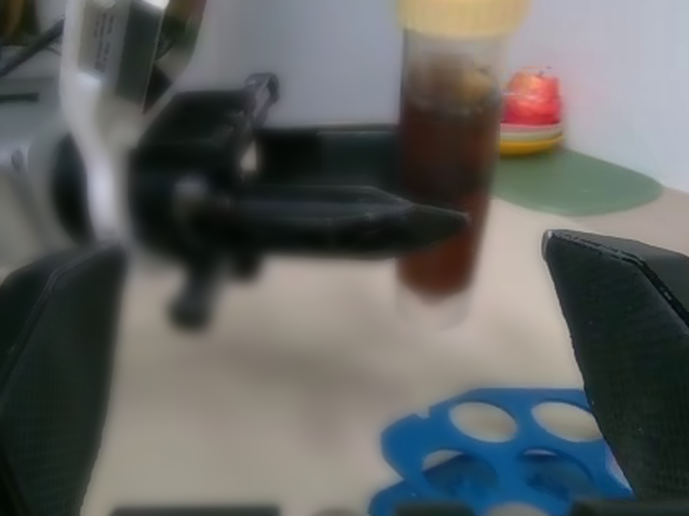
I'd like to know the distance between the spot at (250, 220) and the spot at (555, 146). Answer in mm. 727 mm
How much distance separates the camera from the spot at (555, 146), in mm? 852 mm
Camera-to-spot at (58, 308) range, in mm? 74 mm
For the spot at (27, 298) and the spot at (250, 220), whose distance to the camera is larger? the spot at (250, 220)
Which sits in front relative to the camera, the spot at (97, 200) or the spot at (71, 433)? the spot at (71, 433)
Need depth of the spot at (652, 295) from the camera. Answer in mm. 80 mm
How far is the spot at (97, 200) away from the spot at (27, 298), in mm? 138 mm
